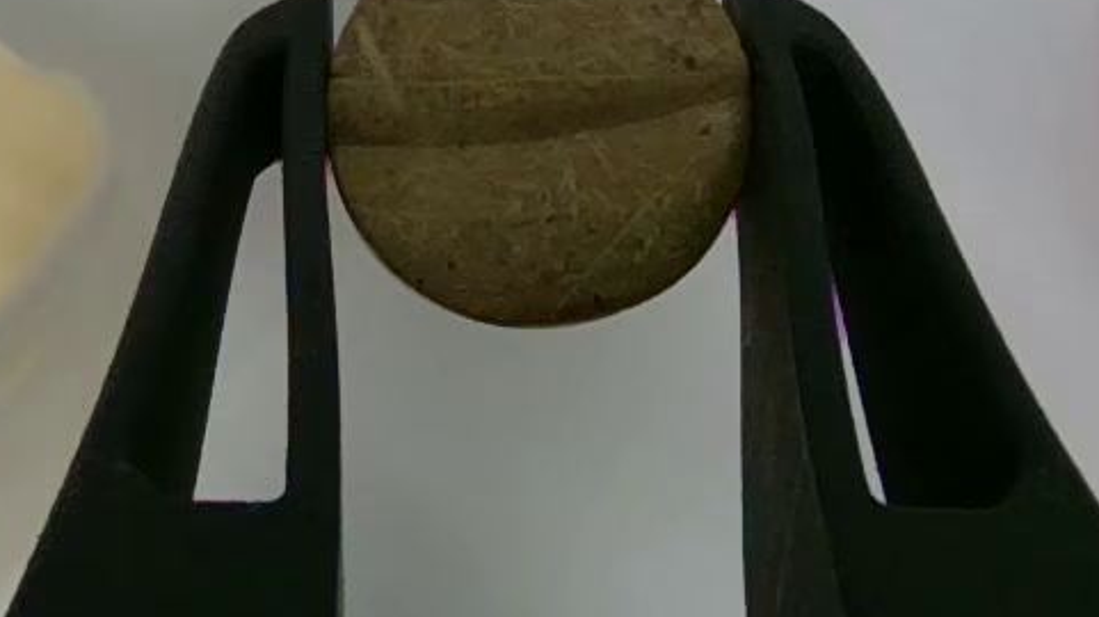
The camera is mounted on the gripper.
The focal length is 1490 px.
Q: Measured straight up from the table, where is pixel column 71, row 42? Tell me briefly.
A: It's 0 millimetres up.
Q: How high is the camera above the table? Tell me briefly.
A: The camera is at 317 millimetres.
